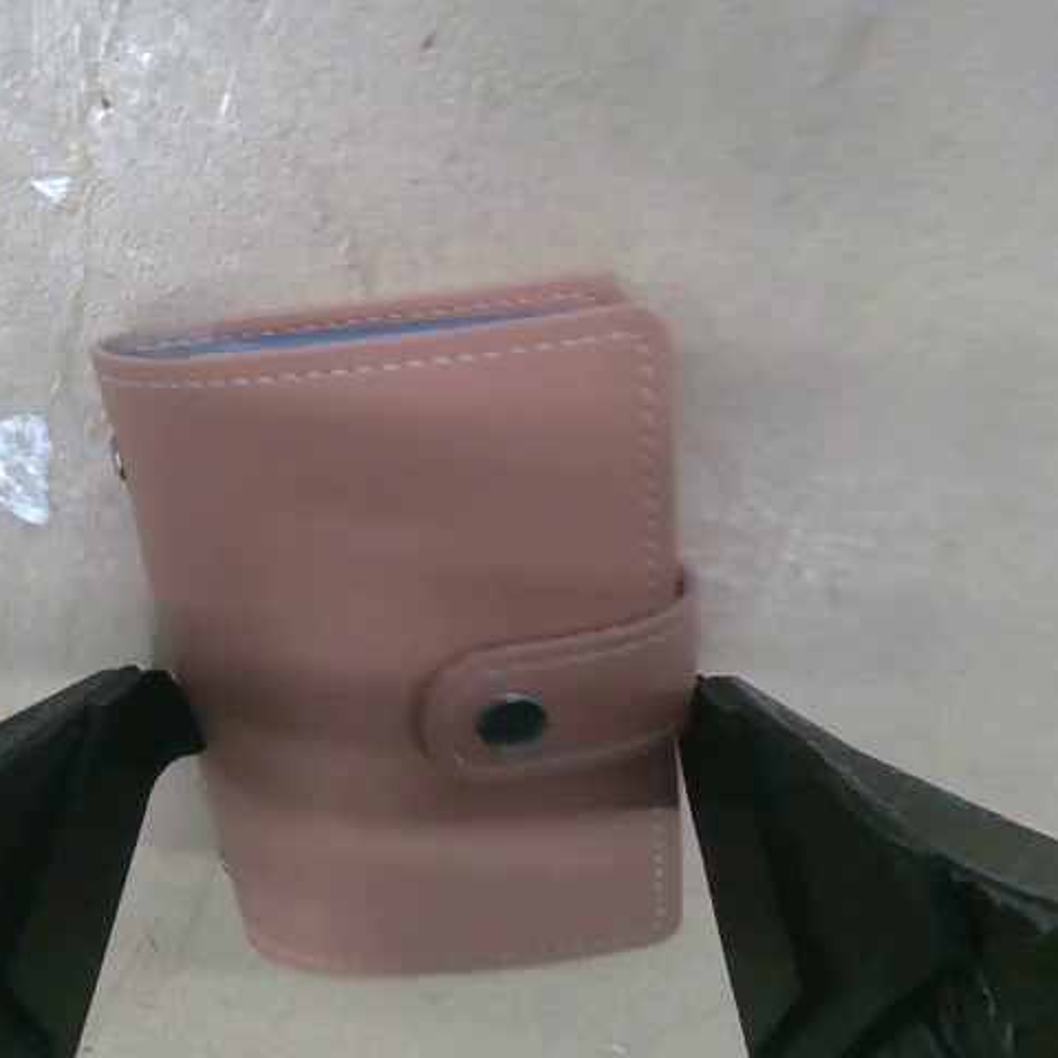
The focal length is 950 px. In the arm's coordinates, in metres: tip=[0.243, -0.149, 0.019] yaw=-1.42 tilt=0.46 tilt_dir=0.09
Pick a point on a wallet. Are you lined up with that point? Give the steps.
Wallet: pixel (397, 457)
Where the gripper would land: (418, 690)
Offset right in the image: about -0.003 m
Offset up in the image: about 0.042 m
Image right, in the arm's axes = (cos(yaw), sin(yaw)) = (cos(-1.42), sin(-1.42)) = (0.150, -0.989)
Image up, in the arm's axes = (-sin(yaw), cos(yaw)) = (0.989, 0.150)
Move = offset right * image right + offset up * image up = -0.003 * (0.150, -0.989) + 0.042 * (0.989, 0.150) = (0.041, 0.009) m
Goal = tip + move = (0.243, -0.149) + (0.041, 0.009) = (0.284, -0.140) m
Length of the move = sqrt(0.041^2 + 0.009^2) = 0.042 m
Lined up (within 0.02 m)? 0.042 >= 0.02, so no
